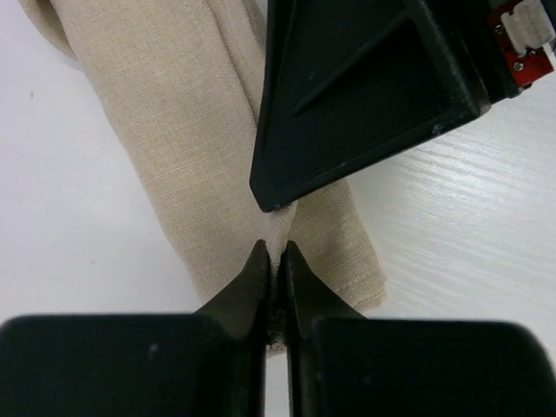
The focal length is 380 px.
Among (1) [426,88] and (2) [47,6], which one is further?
(2) [47,6]

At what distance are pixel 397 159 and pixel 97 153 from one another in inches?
6.15

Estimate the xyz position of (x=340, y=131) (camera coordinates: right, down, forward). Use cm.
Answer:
(1.7, -2.1, 10.2)

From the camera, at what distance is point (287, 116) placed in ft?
0.369

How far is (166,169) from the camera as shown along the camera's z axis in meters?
0.189

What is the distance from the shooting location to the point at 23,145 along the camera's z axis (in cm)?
21.7

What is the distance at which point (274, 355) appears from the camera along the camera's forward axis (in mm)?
195

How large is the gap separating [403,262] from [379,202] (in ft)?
0.100

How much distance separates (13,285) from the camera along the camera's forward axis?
0.232m

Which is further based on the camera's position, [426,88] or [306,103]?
[306,103]

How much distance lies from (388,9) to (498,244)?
0.124 m

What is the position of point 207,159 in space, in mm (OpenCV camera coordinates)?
(-35, -24, 187)

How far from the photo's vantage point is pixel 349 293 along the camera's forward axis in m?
0.173

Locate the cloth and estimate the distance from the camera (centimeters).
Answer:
[197, 157], 18.7 centimeters

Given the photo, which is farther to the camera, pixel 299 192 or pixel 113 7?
pixel 113 7

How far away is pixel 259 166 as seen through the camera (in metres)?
0.126

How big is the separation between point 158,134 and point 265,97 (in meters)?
0.092

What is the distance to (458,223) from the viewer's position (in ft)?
0.546
